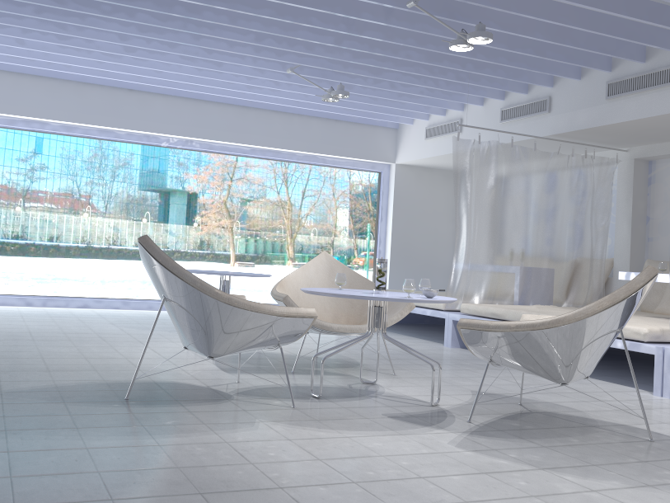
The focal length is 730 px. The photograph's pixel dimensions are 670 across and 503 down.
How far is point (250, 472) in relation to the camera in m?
2.36

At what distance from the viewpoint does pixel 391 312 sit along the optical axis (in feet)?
15.5

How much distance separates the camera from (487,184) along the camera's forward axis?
21.8ft

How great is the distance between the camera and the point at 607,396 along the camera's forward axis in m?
4.41

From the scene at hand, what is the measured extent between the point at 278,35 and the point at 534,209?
9.43 ft

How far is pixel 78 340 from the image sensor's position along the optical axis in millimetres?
5226

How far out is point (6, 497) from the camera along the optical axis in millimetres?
1954

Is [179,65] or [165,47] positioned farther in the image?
[179,65]

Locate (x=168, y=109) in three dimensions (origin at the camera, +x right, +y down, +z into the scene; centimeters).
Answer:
(-189, -161, 817)

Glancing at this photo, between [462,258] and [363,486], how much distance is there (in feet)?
14.5

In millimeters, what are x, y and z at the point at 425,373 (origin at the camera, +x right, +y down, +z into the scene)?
(584, 790, 4791)

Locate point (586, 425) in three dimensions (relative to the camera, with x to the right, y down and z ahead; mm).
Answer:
(1167, 809, 3490)

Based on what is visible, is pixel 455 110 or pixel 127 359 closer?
pixel 127 359

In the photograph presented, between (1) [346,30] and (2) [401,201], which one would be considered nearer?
(1) [346,30]

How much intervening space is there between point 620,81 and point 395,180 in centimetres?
369

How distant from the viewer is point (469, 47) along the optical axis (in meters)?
5.16

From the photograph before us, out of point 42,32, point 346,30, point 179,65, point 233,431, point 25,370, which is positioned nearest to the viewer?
point 233,431

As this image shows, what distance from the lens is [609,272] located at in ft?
24.6

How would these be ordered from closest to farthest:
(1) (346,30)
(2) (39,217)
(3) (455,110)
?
1. (1) (346,30)
2. (3) (455,110)
3. (2) (39,217)

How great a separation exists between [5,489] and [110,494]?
291mm

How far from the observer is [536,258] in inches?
275

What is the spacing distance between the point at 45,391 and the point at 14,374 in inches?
18.6

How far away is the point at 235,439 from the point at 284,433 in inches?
9.1
